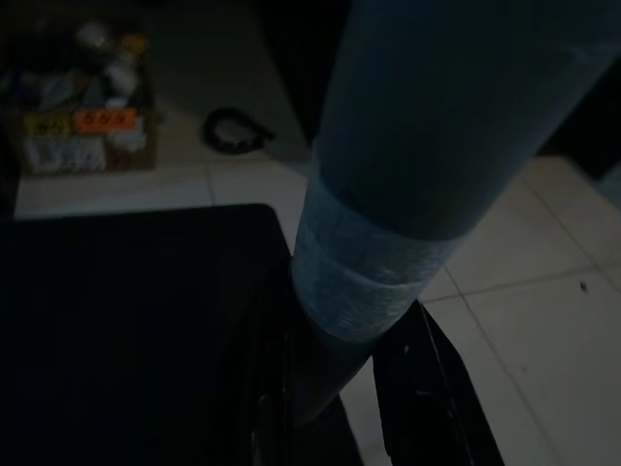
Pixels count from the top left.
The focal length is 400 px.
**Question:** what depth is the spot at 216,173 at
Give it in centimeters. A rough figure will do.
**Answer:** 102 centimeters.

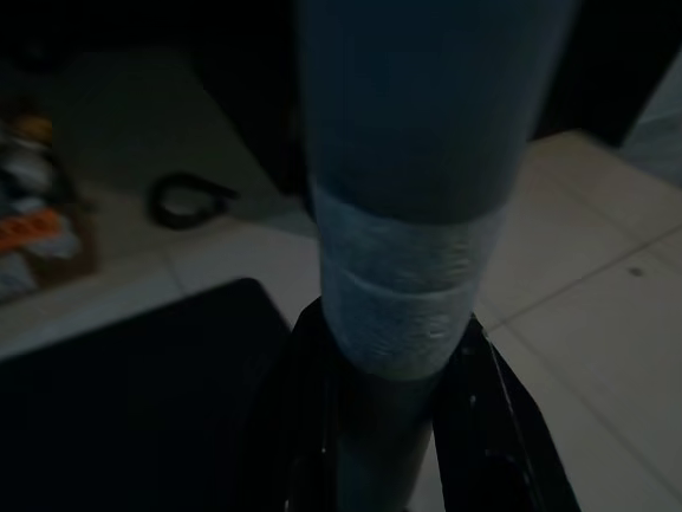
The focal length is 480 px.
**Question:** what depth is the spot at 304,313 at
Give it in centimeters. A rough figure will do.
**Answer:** 8 centimeters.

